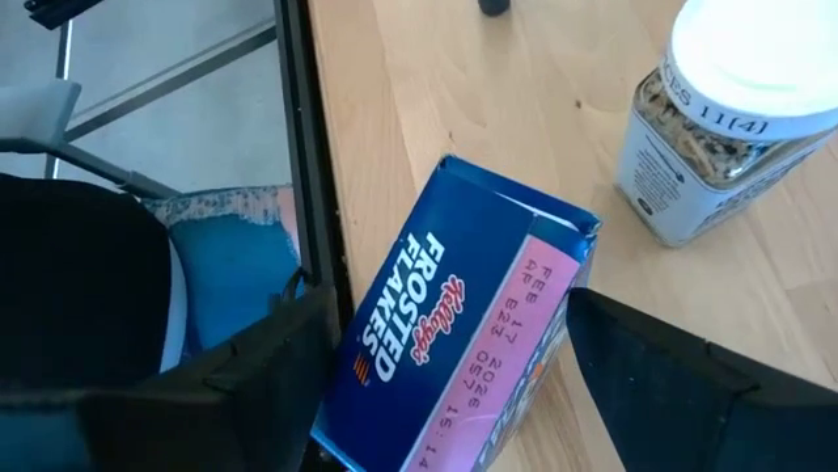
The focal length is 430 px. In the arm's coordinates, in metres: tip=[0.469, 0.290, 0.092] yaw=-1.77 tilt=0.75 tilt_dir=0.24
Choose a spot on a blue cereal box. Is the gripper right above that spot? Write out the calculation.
Blue cereal box: at (452, 336)
Going straight down, the gripper lands at: (458, 306)
Offset right in the picture ≈ 0.005 m
Offset up in the picture ≈ -0.009 m
Picture right, in the arm's axes = (cos(yaw), sin(yaw)) = (cos(-1.77), sin(-1.77)) = (-0.198, -0.980)
Picture up, in the arm's axes = (-sin(yaw), cos(yaw)) = (0.980, -0.198)
Move = offset right × picture right + offset up × picture up = 0.005 × (-0.198, -0.980) + (-0.009) × (0.980, -0.198) = (-0.010, -0.003) m
Target = tip + move = (0.469, 0.290) + (-0.010, -0.003) = (0.459, 0.287) m
Distance to move = √((-0.010)² + (-0.003)²) = 0.010 m
Lined up (within 0.02 m)? 0.010 < 0.02, so yes
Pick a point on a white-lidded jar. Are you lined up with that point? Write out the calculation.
White-lidded jar: at (735, 113)
Going straight down, the gripper lands at: (458, 306)
Offset right in the picture ≈ 0.068 m
Offset up in the picture ≈ 0.041 m
Picture right, in the arm's axes = (cos(yaw), sin(yaw)) = (cos(-1.77), sin(-1.77)) = (-0.198, -0.980)
Picture up, in the arm's axes = (-sin(yaw), cos(yaw)) = (0.980, -0.198)
Move = offset right × picture right + offset up × picture up = 0.068 × (-0.198, -0.980) + 0.041 × (0.980, -0.198) = (0.027, -0.075) m
Target = tip + move = (0.469, 0.290) + (0.027, -0.075) = (0.496, 0.215) m
Distance to move = √(0.027² + (-0.075)²) = 0.080 m
Lined up (within 0.02 m)? 0.080 ≥ 0.02, so no
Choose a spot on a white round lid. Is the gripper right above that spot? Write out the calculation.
White round lid: at (749, 66)
Going straight down, the gripper lands at: (458, 306)
Offset right in the picture ≈ 0.071 m
Offset up in the picture ≈ 0.051 m
Picture right, in the arm's axes = (cos(yaw), sin(yaw)) = (cos(-1.77), sin(-1.77)) = (-0.198, -0.980)
Picture up, in the arm's axes = (-sin(yaw), cos(yaw)) = (0.980, -0.198)
Move = offset right × picture right + offset up × picture up = 0.071 × (-0.198, -0.980) + 0.051 × (0.980, -0.198) = (0.036, -0.080) m
Target = tip + move = (0.469, 0.290) + (0.036, -0.080) = (0.505, 0.210) m
Distance to move = √(0.036² + (-0.080)²) = 0.088 m
Lined up (within 0.02 m)? 0.088 ≥ 0.02, so no
